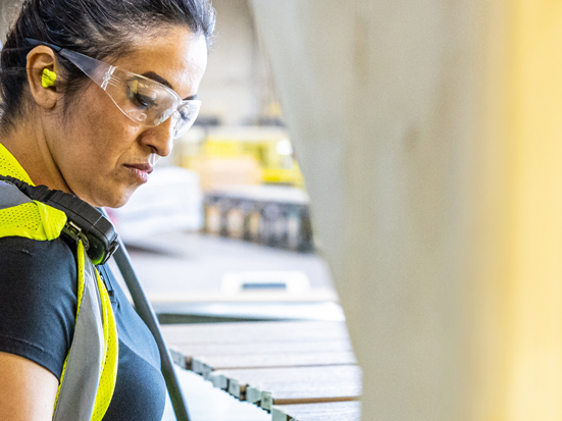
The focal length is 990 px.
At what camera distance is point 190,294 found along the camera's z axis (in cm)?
348

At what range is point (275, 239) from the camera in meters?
12.1

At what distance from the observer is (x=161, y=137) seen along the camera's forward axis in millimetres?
1353

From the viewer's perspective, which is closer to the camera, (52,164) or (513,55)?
(513,55)

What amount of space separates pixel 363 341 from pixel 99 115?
863 mm

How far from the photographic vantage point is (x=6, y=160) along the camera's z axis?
1259 mm

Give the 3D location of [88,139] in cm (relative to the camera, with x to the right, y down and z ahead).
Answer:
(-25, -9, 130)

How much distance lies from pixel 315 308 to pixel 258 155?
12608mm

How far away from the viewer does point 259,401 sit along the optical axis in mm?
1573

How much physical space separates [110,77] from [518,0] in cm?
93

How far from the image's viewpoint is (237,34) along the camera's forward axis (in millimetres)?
20784

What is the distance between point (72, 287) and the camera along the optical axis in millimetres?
1082

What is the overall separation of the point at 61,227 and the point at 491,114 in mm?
770

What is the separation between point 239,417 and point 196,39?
3.51 ft

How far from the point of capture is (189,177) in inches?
434

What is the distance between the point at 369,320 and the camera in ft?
1.60

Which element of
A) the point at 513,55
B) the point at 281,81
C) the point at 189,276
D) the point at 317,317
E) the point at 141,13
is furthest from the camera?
the point at 189,276

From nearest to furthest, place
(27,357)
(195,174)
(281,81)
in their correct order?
(281,81)
(27,357)
(195,174)

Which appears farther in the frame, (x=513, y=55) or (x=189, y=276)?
(x=189, y=276)

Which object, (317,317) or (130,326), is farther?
(317,317)

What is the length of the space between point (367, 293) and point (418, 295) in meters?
0.05

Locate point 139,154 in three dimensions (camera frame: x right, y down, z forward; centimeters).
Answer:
(-19, -8, 135)

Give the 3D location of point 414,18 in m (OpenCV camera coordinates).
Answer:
(0.06, -0.08, 0.45)
